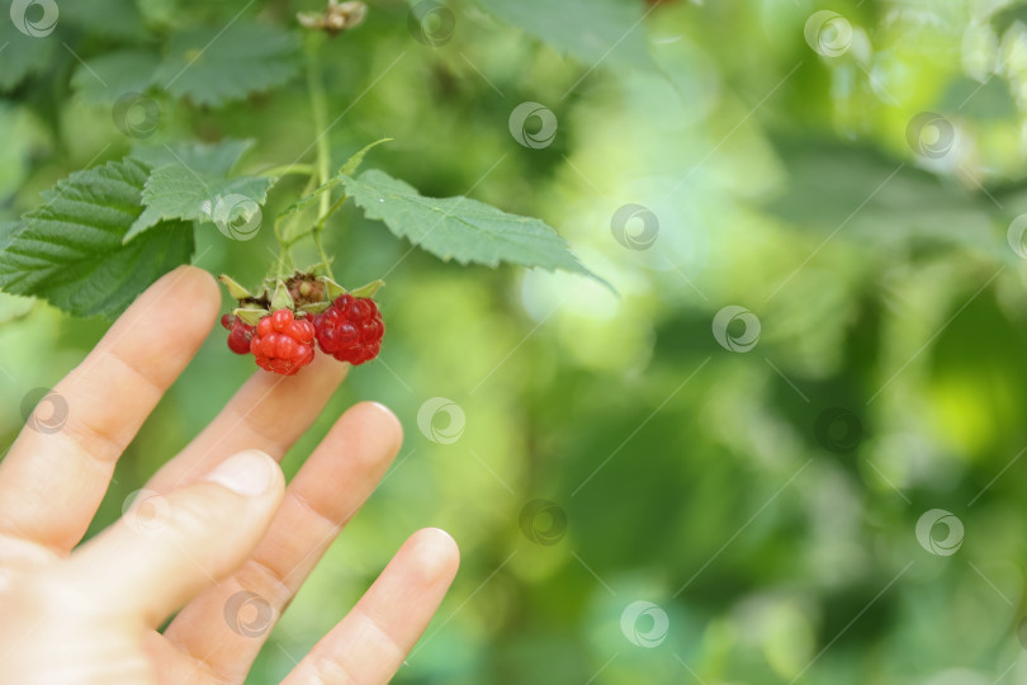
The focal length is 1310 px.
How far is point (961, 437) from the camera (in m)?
0.460
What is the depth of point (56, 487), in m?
0.322
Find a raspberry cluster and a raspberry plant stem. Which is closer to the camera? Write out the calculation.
Raspberry cluster: at (302, 327), depth ~ 29.2 cm
Raspberry plant stem: at (320, 143), depth ~ 32.2 cm
Compare the depths: 29.2 < 32.2
Closer to the camera: raspberry cluster
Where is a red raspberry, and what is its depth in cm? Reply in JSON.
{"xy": [350, 329], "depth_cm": 29.4}
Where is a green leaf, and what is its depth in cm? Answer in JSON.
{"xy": [462, 226], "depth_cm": 27.6}
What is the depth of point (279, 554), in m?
0.357
